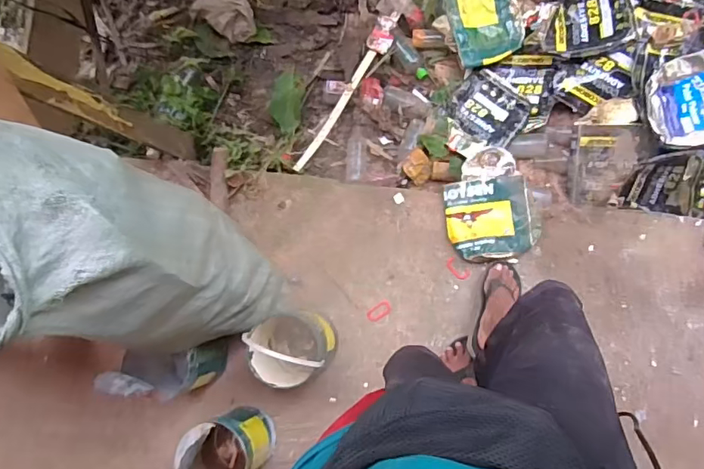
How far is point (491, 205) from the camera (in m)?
1.295
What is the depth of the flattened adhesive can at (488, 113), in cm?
149.7
